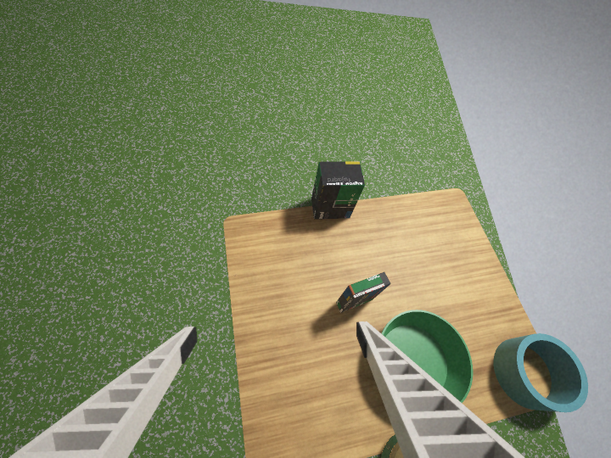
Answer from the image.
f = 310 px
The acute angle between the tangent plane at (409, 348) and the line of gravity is 90 degrees.
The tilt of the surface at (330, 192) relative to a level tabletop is 90 degrees.
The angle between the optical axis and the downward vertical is 28 degrees.
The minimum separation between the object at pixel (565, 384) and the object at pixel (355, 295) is 19.2 cm.
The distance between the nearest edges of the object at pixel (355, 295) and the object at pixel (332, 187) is 12.8 cm.
